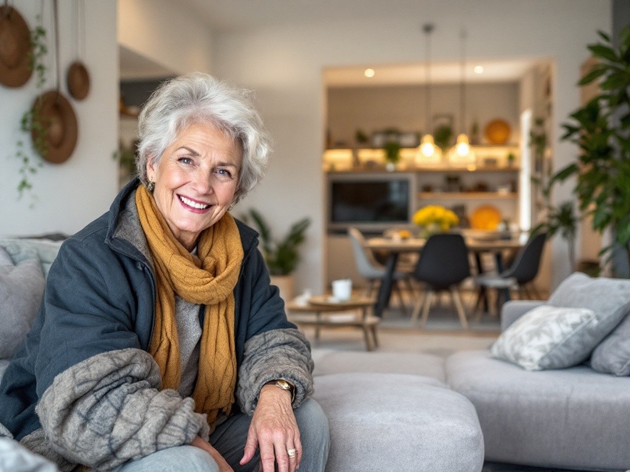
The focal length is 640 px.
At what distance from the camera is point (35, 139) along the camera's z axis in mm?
3709

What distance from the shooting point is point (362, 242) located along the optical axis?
6.38 meters

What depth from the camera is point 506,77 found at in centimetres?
934

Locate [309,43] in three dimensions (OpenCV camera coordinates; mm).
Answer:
(-65, -2154, 7156)

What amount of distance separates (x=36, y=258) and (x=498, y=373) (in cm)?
168

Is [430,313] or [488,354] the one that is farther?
[430,313]

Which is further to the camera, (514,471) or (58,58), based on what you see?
(58,58)

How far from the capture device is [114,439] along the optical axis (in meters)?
1.12

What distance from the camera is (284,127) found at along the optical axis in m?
7.35

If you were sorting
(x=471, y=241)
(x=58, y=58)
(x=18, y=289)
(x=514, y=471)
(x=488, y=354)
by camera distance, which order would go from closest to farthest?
(x=18, y=289) < (x=514, y=471) < (x=488, y=354) < (x=58, y=58) < (x=471, y=241)

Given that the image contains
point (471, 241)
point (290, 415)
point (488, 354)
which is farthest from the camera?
point (471, 241)

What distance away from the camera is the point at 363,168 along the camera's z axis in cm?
965

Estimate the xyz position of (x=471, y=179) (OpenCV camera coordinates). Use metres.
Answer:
(2.41, -0.88, 9.84)

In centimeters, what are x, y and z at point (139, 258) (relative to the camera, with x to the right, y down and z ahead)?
(-36, 5, 130)

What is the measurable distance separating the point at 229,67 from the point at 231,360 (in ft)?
20.9

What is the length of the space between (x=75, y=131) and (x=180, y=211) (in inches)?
120

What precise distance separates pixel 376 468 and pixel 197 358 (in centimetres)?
55

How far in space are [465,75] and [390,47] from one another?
2612 millimetres

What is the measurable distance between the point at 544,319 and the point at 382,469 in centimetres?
111

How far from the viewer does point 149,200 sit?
146 cm

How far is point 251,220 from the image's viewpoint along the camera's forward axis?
7.44 meters

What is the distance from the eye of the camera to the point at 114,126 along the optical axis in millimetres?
4645
